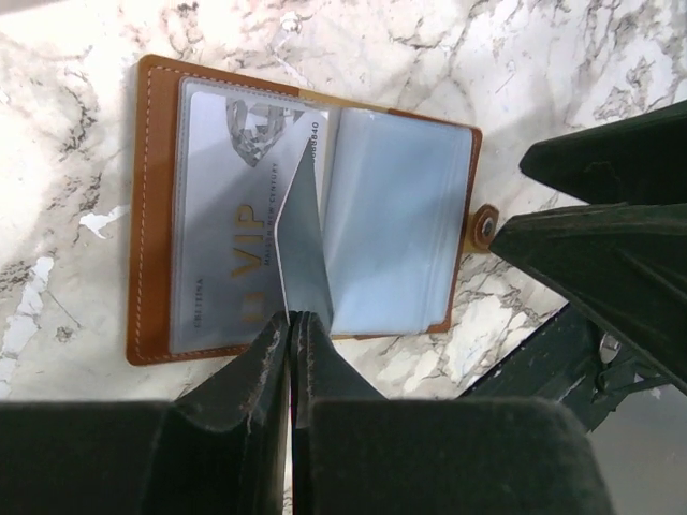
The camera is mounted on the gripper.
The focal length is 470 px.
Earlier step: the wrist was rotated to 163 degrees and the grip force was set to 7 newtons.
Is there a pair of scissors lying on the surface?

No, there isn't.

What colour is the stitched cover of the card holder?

Brown.

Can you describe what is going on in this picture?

A card holder lies open on a marble-patterned surface, with a card in one of its clear pockets. Dark gripper fingers reach in from the bottom of the view and hold one of the thin leaves upright. More dark, pointed parts come in from the right side.

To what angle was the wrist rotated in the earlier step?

The wrist was rotated to 163 degrees.

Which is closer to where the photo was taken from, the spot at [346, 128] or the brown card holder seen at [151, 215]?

the brown card holder seen at [151, 215]

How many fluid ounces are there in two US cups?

There are 16 US fluid ounces in two US cups.

